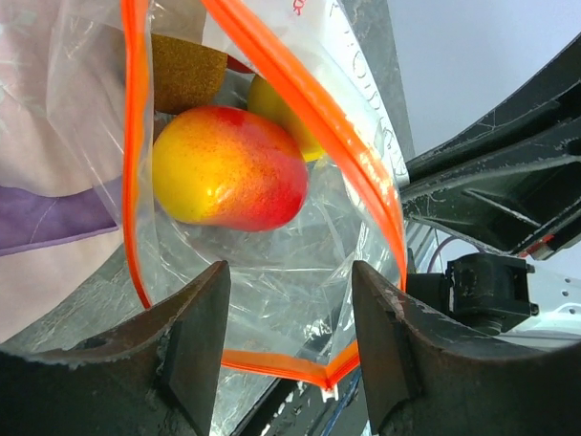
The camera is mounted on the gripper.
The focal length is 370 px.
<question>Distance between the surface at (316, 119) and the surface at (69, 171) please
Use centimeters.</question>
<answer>Best guess: 11.1 centimeters.</answer>
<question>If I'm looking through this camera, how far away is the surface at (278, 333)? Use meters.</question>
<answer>Somewhere near 0.272 meters.</answer>
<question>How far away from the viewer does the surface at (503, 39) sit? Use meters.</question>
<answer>Approximately 0.587 meters.</answer>
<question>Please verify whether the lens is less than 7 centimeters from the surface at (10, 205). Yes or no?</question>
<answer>No.</answer>
